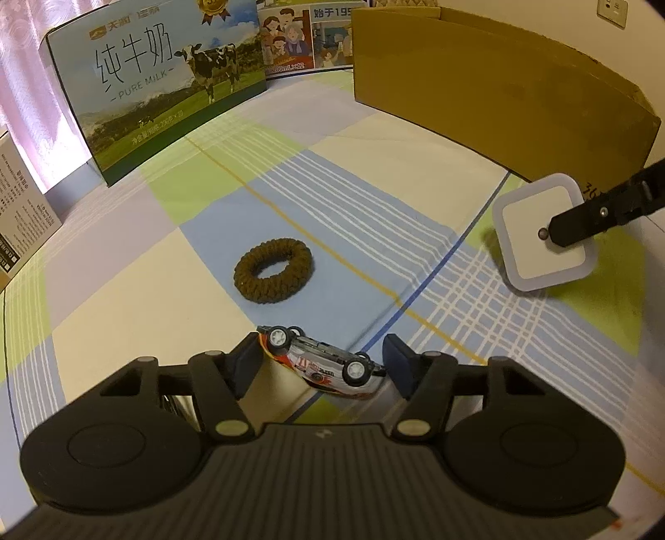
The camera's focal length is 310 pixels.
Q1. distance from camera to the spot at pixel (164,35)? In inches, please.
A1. 9.4in

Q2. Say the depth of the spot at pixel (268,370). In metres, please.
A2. 0.160m

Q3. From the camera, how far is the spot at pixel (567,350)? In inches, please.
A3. 5.8in

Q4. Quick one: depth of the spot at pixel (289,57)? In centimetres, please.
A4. 42.3cm

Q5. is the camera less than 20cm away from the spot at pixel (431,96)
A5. nope

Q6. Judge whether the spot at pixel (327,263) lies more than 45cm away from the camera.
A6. nope

